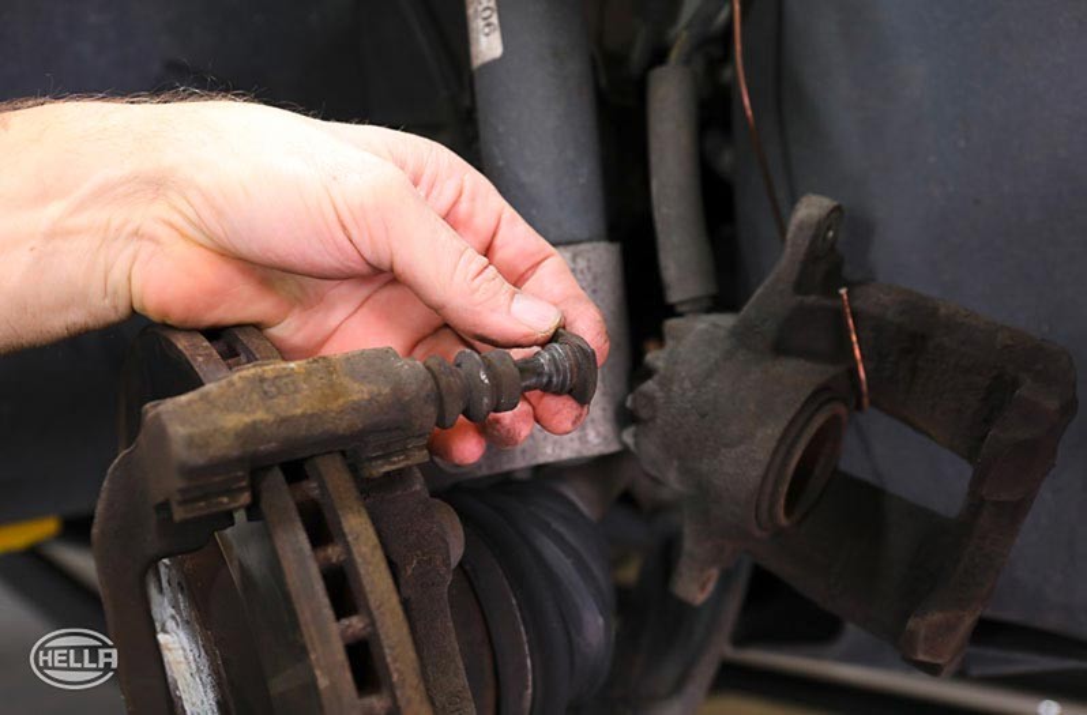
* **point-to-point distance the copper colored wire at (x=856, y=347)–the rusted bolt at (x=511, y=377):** 15.4 centimeters
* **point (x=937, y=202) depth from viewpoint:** 51.0 centimeters
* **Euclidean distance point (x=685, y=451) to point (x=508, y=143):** 12.7 centimeters
